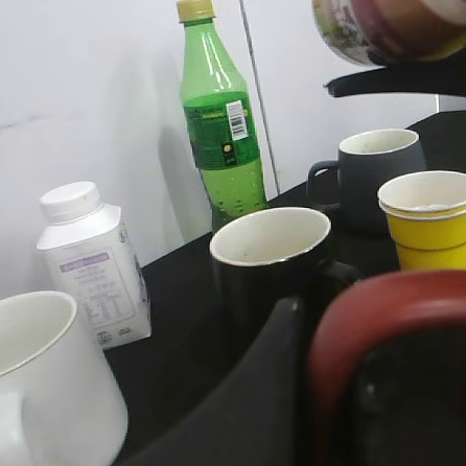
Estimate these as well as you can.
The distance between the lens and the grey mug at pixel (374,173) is 46.4cm.
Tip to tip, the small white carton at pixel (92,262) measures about 12.5cm.
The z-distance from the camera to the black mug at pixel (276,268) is 30.0cm.
